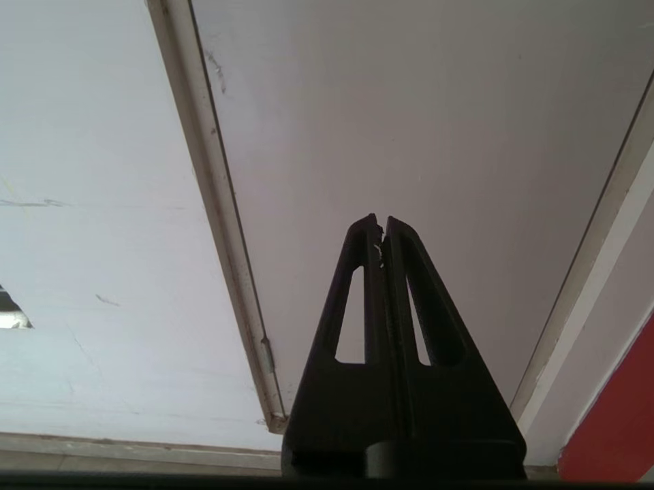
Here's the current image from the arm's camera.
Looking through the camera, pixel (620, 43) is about 45.7 centimetres away.
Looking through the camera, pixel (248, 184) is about 62.1 centimetres away.
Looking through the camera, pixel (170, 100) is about 51.9 centimetres away.
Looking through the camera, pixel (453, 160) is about 56.5 centimetres away.
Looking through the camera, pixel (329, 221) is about 65.0 centimetres away.
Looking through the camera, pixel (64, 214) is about 65.4 centimetres away.
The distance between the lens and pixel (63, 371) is 94.8 centimetres.
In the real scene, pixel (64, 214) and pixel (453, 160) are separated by 55.4 centimetres, point to point.
